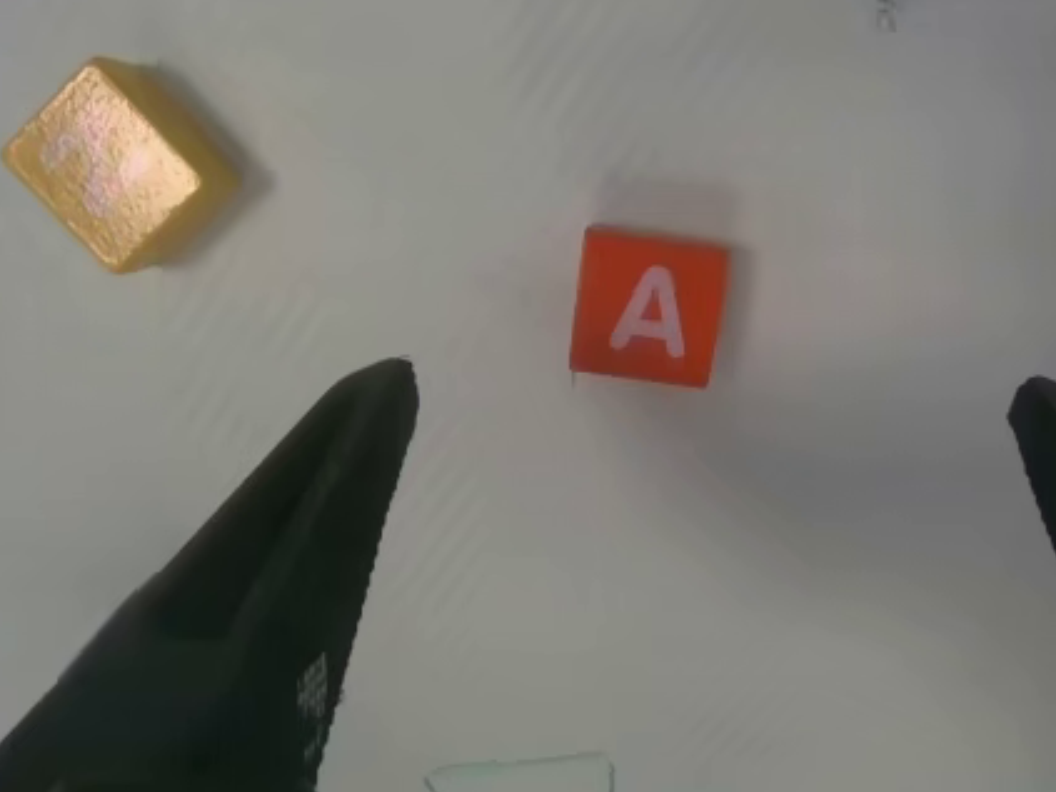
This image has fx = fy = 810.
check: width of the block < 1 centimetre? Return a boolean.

false

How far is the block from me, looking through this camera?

16.7 centimetres

